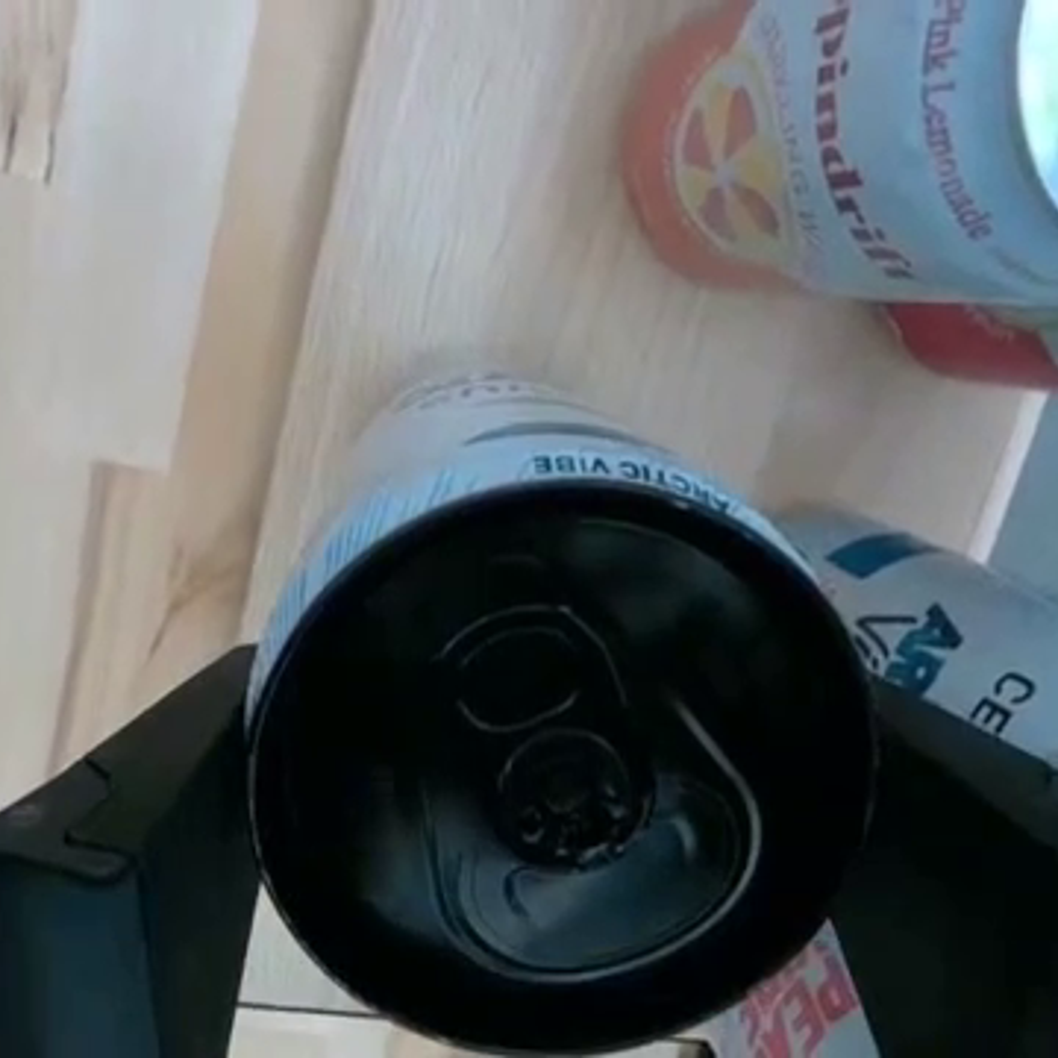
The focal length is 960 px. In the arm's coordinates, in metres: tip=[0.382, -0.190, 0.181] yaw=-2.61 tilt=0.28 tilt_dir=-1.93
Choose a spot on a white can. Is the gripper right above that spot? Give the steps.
White can: at (512, 559)
Going straight down, the gripper lands at: (543, 699)
Gap right in the image ≈ -0.010 m
Gap up in the image ≈ 0.021 m
Image right, in the arm's axes = (cos(yaw), sin(yaw)) = (cos(-2.61), sin(-2.61)) = (-0.862, -0.507)
Image up, in the arm's axes = (-sin(yaw), cos(yaw)) = (0.507, -0.862)
Move = gap right × image right + gap up × image up = -0.010 × (-0.862, -0.507) + 0.021 × (0.507, -0.862) = (0.019, -0.013) m
New position = tip + move = (0.382, -0.190) + (0.019, -0.013) = (0.401, -0.203) m
Length of the move = √(0.019² + (-0.013)²) = 0.023 m
Lined up (within 0.02 m)? 0.023 ≥ 0.02, so no
